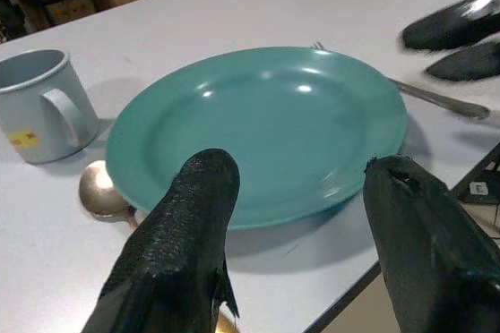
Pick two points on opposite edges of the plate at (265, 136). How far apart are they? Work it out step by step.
Actual size ≈ 22.0 cm
Edge pixels: (106, 159), (406, 116)
Apparent size = sqrt((406 - 106)^2 + (159 - 116)^2) = 303 px
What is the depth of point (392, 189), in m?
0.083
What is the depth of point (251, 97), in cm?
34.4
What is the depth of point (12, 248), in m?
0.254
